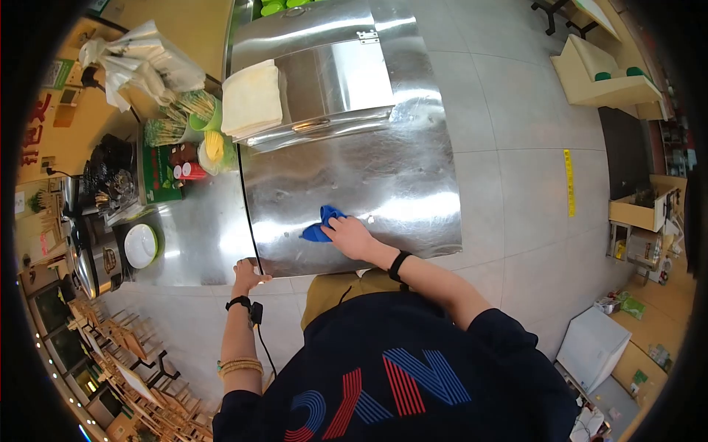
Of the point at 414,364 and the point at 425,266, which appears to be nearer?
the point at 414,364

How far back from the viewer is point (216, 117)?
0.504 meters

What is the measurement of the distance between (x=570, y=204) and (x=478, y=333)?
82.39 inches

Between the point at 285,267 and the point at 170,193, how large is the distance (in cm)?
50.9

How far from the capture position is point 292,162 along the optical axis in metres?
0.624

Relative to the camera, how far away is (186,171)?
21.80 inches

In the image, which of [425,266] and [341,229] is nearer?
[425,266]

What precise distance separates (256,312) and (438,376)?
0.481 meters

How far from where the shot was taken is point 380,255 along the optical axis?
542mm

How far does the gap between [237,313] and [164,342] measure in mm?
2870

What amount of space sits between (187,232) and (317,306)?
2.039 meters

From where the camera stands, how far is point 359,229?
22.81 inches

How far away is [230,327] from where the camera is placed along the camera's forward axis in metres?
0.395

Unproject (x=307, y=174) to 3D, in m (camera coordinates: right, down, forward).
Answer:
(-0.149, -0.139, 0.630)

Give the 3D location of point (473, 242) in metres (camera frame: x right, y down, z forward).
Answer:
(0.750, 0.130, 1.348)

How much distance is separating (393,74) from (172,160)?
2.487 feet

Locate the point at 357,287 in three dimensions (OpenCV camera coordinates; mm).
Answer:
(-4, 173, 584)

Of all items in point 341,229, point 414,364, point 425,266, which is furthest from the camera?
point 341,229

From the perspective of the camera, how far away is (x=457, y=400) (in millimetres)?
168

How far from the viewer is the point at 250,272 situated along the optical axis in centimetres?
61.0

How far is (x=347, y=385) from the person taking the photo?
23.3 cm

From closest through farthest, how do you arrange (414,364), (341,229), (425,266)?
(414,364) → (425,266) → (341,229)
